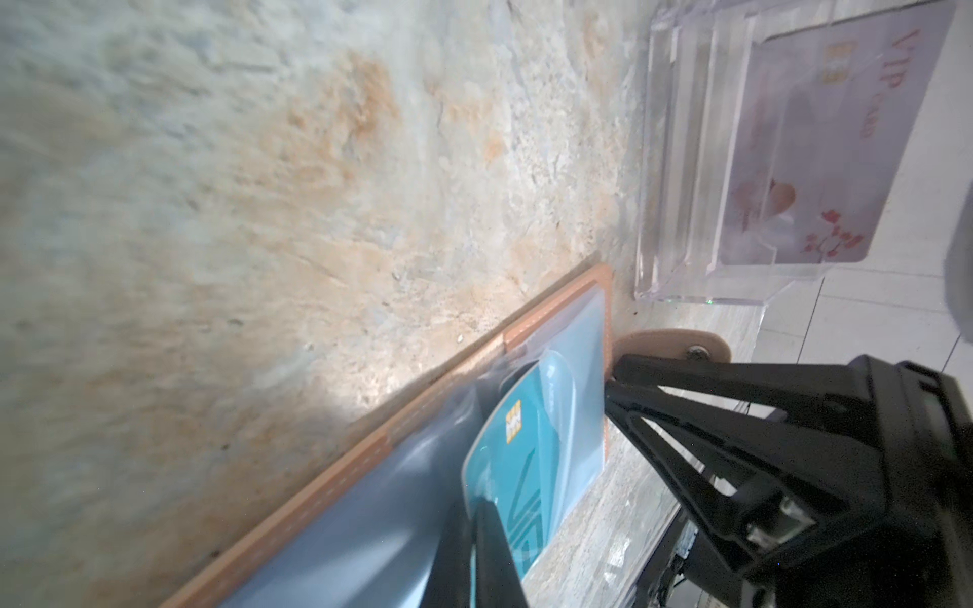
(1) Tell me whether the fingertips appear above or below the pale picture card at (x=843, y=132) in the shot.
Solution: Below
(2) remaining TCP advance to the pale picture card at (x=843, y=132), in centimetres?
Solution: 8.8
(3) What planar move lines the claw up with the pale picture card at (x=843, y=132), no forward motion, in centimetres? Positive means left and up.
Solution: [-14.6, 9.0]
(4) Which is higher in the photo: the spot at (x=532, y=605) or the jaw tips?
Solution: The jaw tips
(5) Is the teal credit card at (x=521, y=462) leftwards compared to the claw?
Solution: No
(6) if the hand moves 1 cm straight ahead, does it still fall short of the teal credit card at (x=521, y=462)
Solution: Yes
